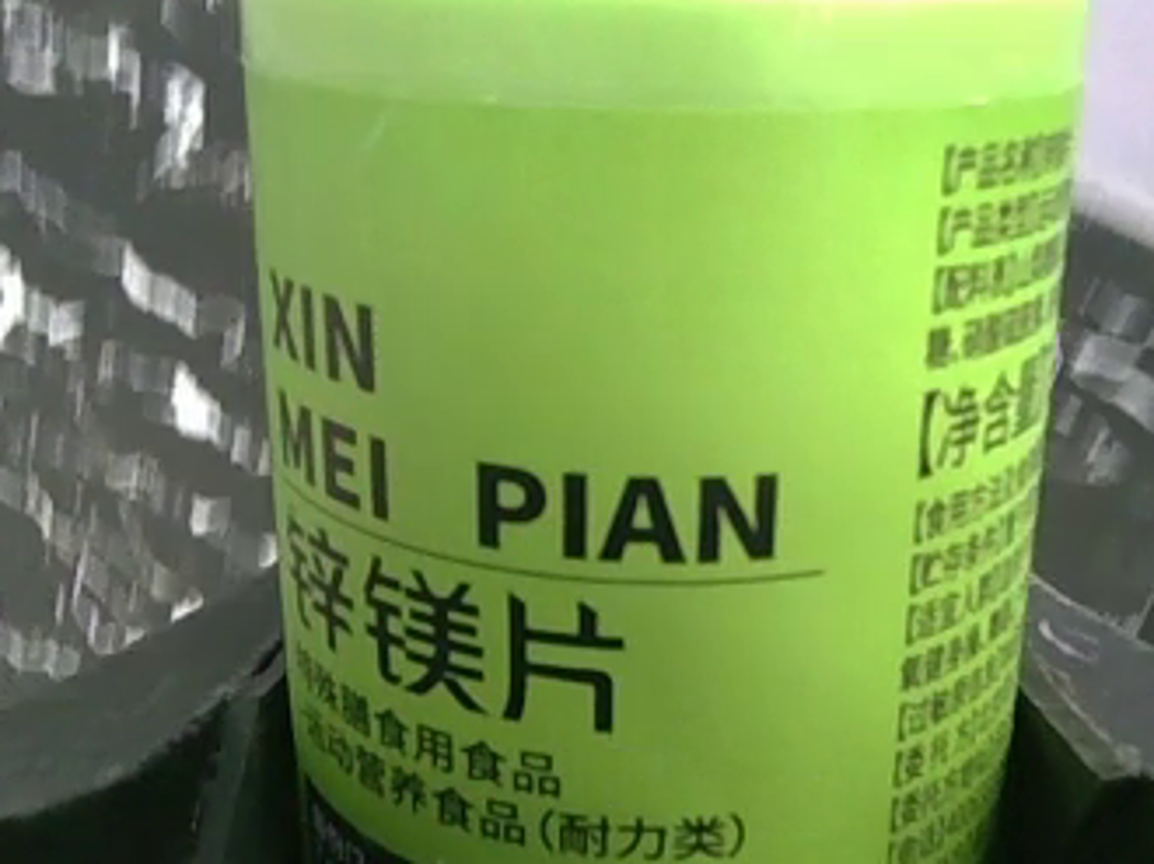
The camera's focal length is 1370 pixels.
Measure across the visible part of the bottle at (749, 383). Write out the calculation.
True span ≈ 4.6 cm
Opposite edges: (267, 383), (1050, 383)
Span in the image = 1050 - 267 = 783 px
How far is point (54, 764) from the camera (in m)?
0.073
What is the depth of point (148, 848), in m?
0.071
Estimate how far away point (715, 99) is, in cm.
6.2
